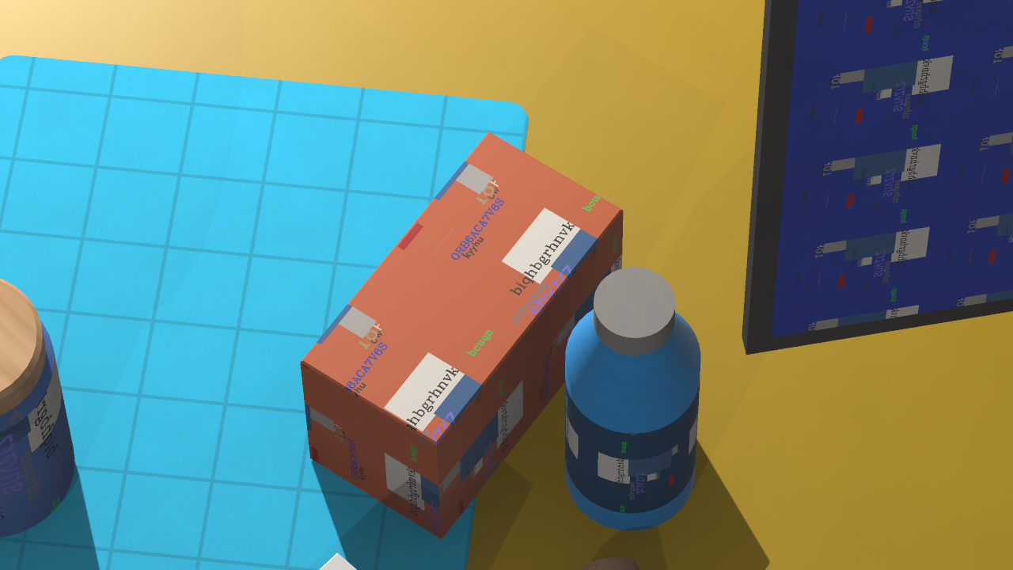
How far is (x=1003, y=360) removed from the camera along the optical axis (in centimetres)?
177.6

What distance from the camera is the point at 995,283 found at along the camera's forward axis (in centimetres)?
164.6

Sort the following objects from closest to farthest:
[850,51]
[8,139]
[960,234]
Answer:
[850,51] → [960,234] → [8,139]

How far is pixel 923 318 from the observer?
166.1 cm

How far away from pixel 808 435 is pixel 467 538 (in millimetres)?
141

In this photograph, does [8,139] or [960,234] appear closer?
[960,234]

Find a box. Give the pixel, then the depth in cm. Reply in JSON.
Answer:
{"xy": [459, 335], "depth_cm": 169.4}

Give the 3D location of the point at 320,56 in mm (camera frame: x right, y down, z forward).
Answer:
(-77, -95, 1852)

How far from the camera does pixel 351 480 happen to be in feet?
5.733

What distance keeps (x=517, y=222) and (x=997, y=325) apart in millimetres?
206

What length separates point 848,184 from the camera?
5.137 feet

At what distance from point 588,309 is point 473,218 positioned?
0.064 m

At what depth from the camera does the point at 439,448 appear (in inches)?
65.98

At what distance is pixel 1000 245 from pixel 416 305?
0.228 meters

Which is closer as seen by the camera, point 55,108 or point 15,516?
point 15,516

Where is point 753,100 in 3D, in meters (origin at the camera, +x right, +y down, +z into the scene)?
(0.101, -0.076, 1.839)

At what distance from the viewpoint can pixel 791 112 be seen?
59.73 inches

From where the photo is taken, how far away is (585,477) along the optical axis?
1.717 metres
